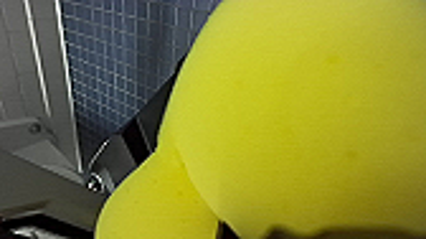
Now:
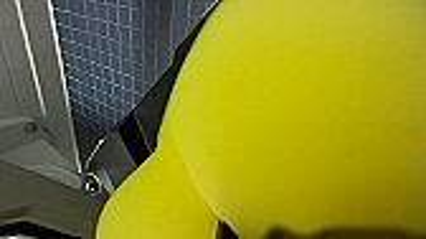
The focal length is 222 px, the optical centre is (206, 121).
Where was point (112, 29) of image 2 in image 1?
[118, 36]
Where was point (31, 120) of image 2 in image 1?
[36, 121]
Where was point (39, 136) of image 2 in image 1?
[43, 136]
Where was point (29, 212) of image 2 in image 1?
[46, 205]
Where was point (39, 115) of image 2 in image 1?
[44, 116]
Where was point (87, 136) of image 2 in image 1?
[90, 138]
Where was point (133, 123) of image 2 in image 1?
[135, 128]
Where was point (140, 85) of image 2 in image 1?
[143, 90]
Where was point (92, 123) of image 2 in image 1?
[95, 125]
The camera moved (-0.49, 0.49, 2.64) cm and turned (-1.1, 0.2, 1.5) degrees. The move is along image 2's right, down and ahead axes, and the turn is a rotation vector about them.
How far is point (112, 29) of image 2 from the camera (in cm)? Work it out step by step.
In image 1: (118, 36)
Lens distortion: small
Without the rotation = (118, 36) rotated by (1.1, -0.2, -1.5) degrees = (114, 33)
Parallax in y = 33 - 29 = 4 px, too small to triangulate
Estimated depth ≈ 71.8 cm
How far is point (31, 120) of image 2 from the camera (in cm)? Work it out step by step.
In image 1: (36, 121)
Lens distortion: small
Without the rotation = (36, 121) rotated by (1.1, -0.2, -1.5) degrees = (35, 121)
Parallax in x = 35 - 31 = 4 px, too small to triangulate
Estimated depth ≈ 92.8 cm
